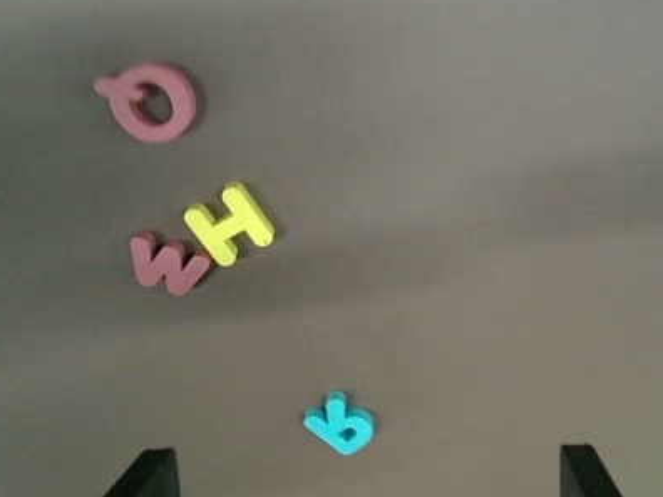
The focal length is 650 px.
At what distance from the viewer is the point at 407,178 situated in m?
0.29

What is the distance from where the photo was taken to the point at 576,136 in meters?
0.28

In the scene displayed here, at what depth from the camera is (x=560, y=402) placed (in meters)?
0.34

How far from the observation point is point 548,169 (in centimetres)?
28.3

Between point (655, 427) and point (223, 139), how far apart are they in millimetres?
280

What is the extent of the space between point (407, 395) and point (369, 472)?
0.193 ft

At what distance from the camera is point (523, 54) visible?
260 millimetres

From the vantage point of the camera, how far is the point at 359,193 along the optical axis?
0.29m

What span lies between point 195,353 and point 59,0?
17.2cm

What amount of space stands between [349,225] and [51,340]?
0.16 meters

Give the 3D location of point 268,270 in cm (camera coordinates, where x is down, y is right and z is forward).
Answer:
(1.0, -2.9, 31.4)

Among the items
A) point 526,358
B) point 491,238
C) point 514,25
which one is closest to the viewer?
point 514,25

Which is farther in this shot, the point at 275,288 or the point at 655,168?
the point at 275,288

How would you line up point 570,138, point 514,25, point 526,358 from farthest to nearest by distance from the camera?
1. point 526,358
2. point 570,138
3. point 514,25

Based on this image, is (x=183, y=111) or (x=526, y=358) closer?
(x=183, y=111)

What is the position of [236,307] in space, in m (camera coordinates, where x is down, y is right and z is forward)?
(0.028, -0.045, 0.325)

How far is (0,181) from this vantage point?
30.1 cm

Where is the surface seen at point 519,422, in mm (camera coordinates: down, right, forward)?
(96, 104, 351)

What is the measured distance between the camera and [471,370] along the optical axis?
0.34m

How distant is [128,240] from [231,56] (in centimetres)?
10.0

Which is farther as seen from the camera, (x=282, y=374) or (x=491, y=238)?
(x=282, y=374)

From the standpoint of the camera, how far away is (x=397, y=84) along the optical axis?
26.9cm

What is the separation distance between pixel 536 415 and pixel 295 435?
13.2 centimetres
